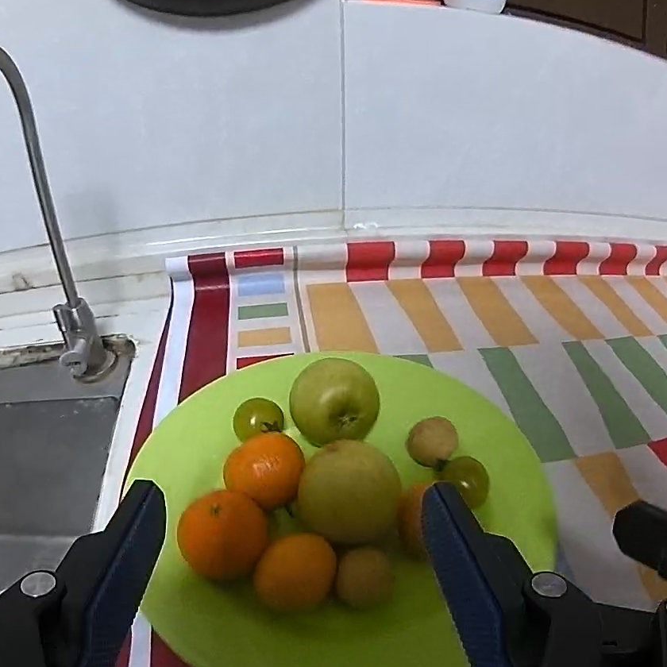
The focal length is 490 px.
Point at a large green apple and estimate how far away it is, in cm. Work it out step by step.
Pixel: (331, 395)
Opposite edges: (289, 407), (378, 393)
Span in pixels = sqrt((378 - 289)^2 + (407 - 393)^2) = 90 px
Real span ≈ 4.6 cm
Depth = focal length * real span / span in pixels = 490 * 4.6 / 90 = 25.0 cm
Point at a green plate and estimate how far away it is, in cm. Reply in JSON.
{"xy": [336, 657], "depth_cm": 17.3}
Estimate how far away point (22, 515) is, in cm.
26.9
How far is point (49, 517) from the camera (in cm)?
26.8
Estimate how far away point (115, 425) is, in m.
0.308
